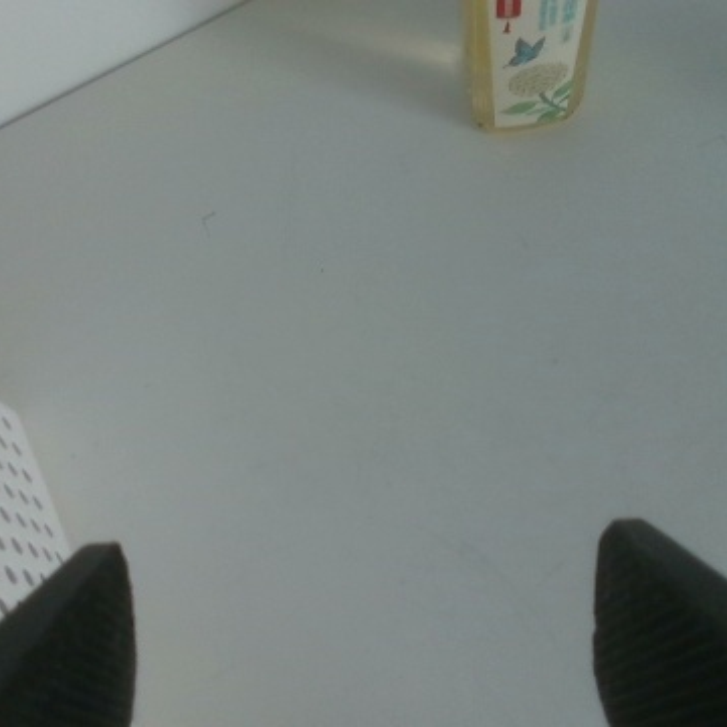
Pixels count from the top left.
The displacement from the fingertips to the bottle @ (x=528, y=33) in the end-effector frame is 8.4 cm right, 6.3 cm up and 35.7 cm forward.
